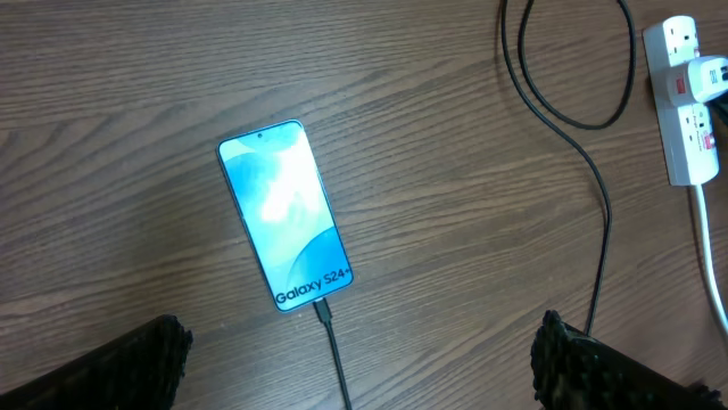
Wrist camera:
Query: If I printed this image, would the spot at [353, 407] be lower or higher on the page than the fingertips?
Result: The spot at [353, 407] is lower in the image.
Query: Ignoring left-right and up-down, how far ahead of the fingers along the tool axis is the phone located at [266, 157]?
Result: I'd say 23.1 cm.
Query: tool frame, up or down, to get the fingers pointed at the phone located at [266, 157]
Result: The gripper should go down.
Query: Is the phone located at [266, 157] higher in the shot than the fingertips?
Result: Yes.
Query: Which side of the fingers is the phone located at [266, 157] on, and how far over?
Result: Maybe 8.4 cm left.
